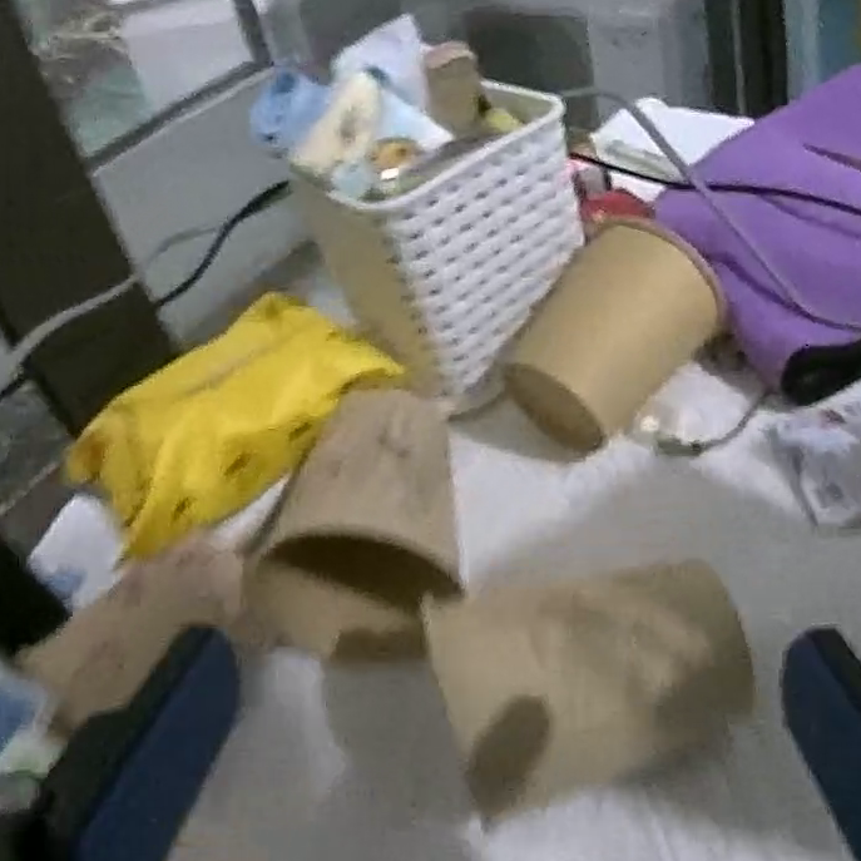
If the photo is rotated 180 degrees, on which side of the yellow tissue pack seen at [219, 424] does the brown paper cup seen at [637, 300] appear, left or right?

left

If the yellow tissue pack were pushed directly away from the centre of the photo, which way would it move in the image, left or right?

left

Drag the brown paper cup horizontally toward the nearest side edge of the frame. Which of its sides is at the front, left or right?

right

